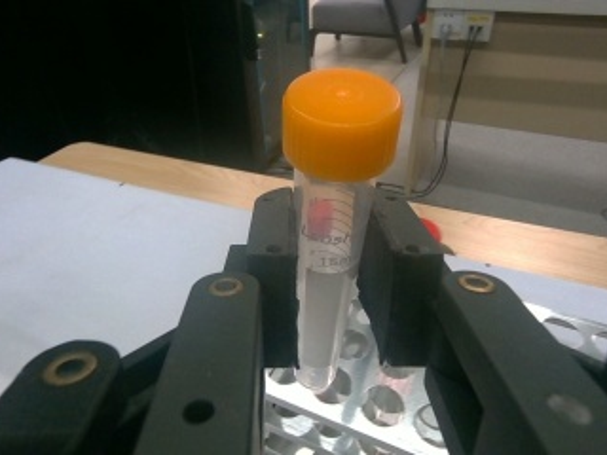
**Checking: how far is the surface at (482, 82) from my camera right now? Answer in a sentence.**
The range from the camera to the surface at (482, 82) is 1.31 m.

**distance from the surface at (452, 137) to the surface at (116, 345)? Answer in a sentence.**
A straight line from the surface at (452, 137) to the surface at (116, 345) would be 2.11 m long.

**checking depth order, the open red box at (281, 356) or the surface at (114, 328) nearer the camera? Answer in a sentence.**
I can't see the open red box here.

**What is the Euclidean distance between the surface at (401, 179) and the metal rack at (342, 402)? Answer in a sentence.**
The surface at (401, 179) and the metal rack at (342, 402) are 1.73 m apart.

